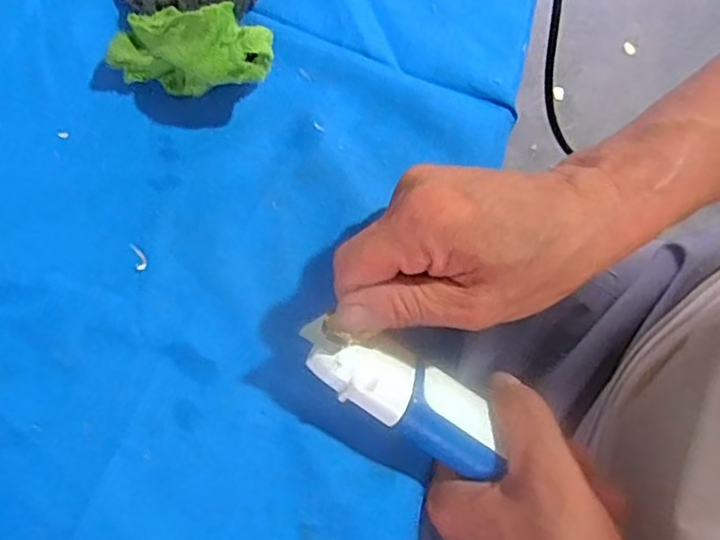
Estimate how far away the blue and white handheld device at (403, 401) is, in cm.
27.4
